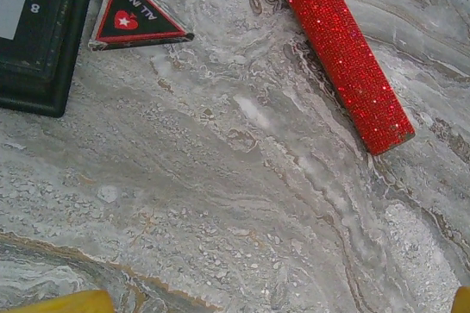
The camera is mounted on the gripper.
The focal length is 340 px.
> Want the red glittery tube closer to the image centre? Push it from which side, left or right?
right
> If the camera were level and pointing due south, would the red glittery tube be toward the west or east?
west
